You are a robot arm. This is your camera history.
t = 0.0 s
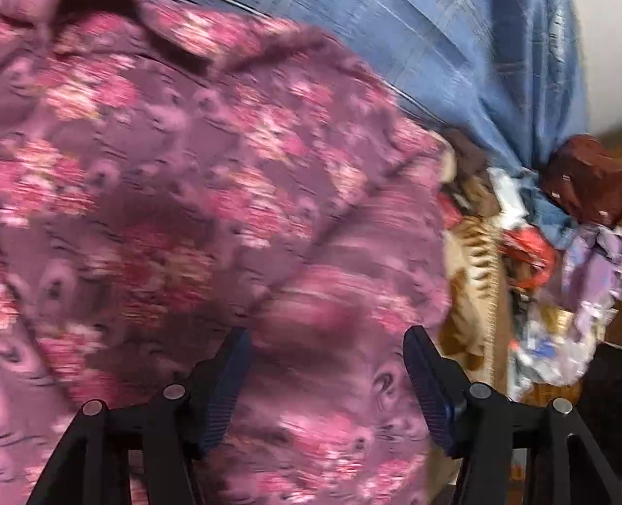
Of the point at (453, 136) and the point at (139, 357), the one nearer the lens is the point at (139, 357).
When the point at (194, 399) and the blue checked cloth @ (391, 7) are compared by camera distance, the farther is the blue checked cloth @ (391, 7).
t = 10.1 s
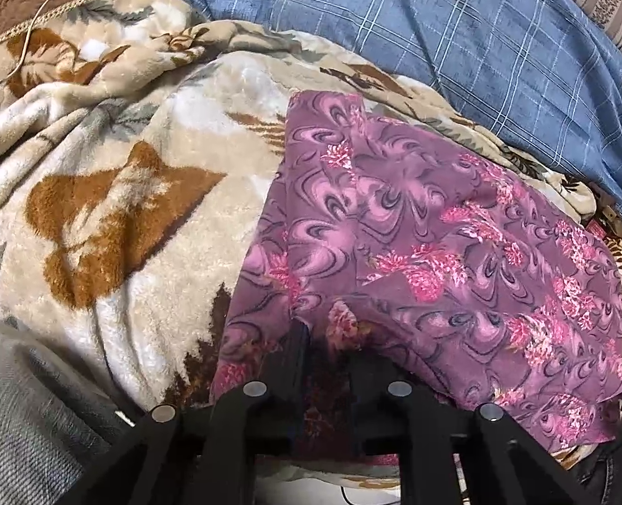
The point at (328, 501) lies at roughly 0.414 m from the camera.
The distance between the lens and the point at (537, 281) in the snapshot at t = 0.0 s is 0.510 m.
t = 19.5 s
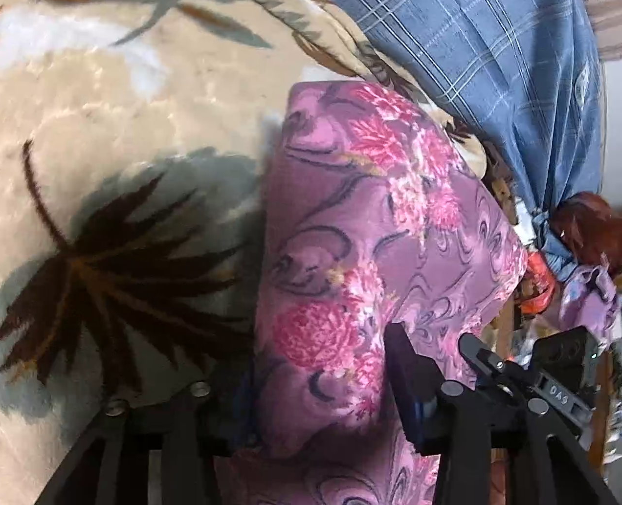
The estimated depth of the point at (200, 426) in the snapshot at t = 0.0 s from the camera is 0.066 m.
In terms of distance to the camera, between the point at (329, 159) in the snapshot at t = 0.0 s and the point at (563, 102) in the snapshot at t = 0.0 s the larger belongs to the point at (563, 102) in the snapshot at t = 0.0 s.
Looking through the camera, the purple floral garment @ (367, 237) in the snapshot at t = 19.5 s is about 0.100 m away.
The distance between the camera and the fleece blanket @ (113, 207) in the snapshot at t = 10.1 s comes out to 0.140 m.
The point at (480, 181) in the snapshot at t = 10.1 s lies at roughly 0.211 m from the camera.
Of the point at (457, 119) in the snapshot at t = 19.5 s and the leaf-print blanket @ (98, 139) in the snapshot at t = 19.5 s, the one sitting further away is the point at (457, 119) in the snapshot at t = 19.5 s.
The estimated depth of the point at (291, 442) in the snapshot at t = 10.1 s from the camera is 0.066 m.
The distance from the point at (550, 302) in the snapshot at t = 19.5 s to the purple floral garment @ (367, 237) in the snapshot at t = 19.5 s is 0.724 m.
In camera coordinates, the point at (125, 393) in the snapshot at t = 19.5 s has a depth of 0.083 m.
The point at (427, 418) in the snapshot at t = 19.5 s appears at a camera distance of 0.070 m.
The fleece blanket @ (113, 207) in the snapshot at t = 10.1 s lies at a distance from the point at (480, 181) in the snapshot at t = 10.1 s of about 0.259 m.
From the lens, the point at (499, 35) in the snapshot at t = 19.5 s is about 0.284 m away.
